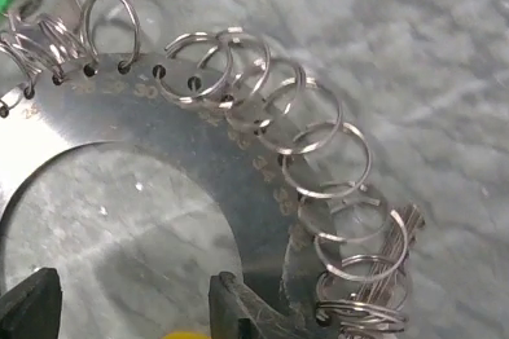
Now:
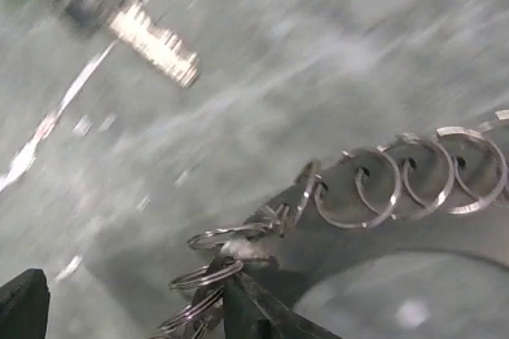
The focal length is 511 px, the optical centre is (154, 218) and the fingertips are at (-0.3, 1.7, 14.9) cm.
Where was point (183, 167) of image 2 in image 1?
[140, 175]
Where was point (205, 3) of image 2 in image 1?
[160, 20]
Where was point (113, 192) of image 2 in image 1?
[75, 201]
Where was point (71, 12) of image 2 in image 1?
[40, 36]
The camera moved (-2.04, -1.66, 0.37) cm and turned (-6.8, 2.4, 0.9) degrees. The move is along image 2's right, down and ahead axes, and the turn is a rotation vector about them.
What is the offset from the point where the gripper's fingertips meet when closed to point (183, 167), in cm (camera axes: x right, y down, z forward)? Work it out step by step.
In image 1: (140, 175)
Lens distortion: small
Without the rotation = (140, 175) rotated by (6.8, -2.4, -0.9) degrees = (117, 113)
Disparity in x = 117 - 183 = -66 px
Pixels from centre = 117 - 154 = -37 px
Depth = (focal length * move right - pixels from centre * move ahead) / disparity = (511 * (-2.04) - (-37) * 0.37) / (-66) = (-1042.44 - (-13.69)) / (-66) = -1028.75 / (-66) = 15.6 cm
Right of the camera = (x - centre x) * depth / focal length = (183 - 154) * 15.6 / 511 = 0.9 cm
Down from the camera = (y - centre y) * depth / focal length = (167 - 218) * 15.6 / 511 = -1.6 cm
From the fingertips = (right, down, depth) - fingertips = (0.9, -1.6, 15.6) - (-0.3, 1.7, 14.9) = (1.2, -3.3, 0.7) cm
If I closed now, would that point be between the fingertips? no
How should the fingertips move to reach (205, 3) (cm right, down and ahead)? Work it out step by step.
In image 1: (160, 20)
Lens distortion: small
Without the rotation = (160, 20) rotated by (6.8, -2.4, -0.9) degrees = (135, -54)
Disparity in x = 135 - 205 = -70 px
Pixels from centre = 135 - 154 = -19 px
Depth = (focal length * move right - pixels from centre * move ahead) / disparity = (511 * (-2.04) - (-19) * 0.37) / (-70) = (-1042.44 - (-7.03)) / (-70) = -1035.41 / (-70) = 14.8 cm
Right of the camera = (x - centre x) * depth / focal length = (205 - 154) * 14.8 / 511 = 1.5 cm
Down from the camera = (y - centre y) * depth / focal length = (3 - 218) * 14.8 / 511 = -6.2 cm
From the fingertips = (right, down, depth) - fingertips = (1.5, -6.2, 14.8) - (-0.3, 1.7, 14.9) = (1.8, -7.9, -0.1) cm
If I closed now, would that point be between the fingertips? no
